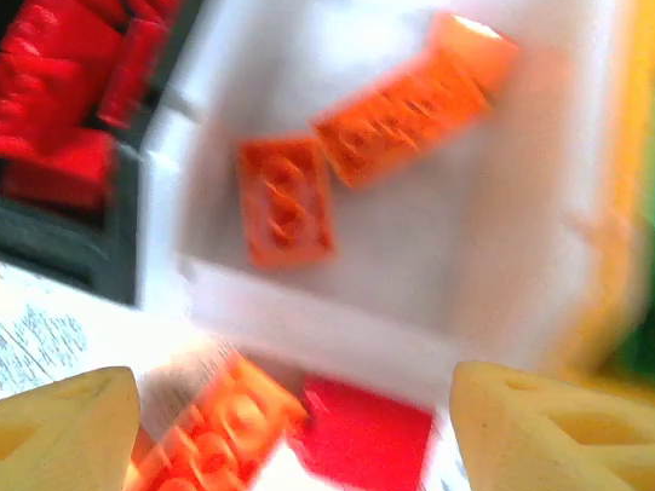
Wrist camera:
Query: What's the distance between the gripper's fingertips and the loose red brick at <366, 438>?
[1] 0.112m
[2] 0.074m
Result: [2]
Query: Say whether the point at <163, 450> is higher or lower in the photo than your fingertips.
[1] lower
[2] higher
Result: [1]
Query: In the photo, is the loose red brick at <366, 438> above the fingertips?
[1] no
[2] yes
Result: [1]
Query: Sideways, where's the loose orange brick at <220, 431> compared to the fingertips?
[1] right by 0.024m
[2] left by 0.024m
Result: [2]
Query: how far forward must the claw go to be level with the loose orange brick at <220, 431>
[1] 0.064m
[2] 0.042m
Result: [2]
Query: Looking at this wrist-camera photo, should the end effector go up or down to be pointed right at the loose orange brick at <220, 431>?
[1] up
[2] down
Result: [2]
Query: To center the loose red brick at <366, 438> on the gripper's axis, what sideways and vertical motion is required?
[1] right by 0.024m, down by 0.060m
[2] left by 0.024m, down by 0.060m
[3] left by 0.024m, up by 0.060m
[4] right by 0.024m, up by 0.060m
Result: [1]
